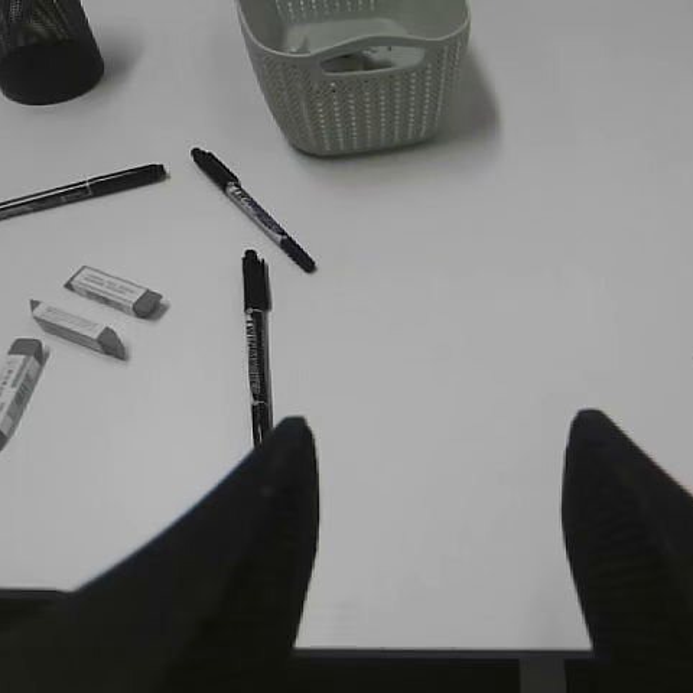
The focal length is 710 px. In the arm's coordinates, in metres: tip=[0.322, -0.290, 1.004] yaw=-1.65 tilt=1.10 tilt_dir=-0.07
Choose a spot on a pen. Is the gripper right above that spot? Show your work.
Pen: pixel (257, 340)
Going straight down, the gripper lands: below the picture
Offset right in the picture ≈ -0.104 m
Offset up in the picture ≈ 0.191 m
Picture right, in the arm's axes = (cos(yaw), sin(yaw)) = (cos(-1.65), sin(-1.65)) = (-0.079, -0.997)
Picture up, in the arm's axes = (-sin(yaw), cos(yaw)) = (0.997, -0.079)
Move = offset right × picture right + offset up × picture up = -0.104 × (-0.079, -0.997) + 0.191 × (0.997, -0.079) = (0.199, 0.089) m
Goal = tip + move = (0.322, -0.290) + (0.199, 0.089) = (0.521, -0.201) m
Distance to move = √(0.199² + 0.089²) = 0.218 m
Lined up (within 0.02 m)? 0.218 ≥ 0.02, so no
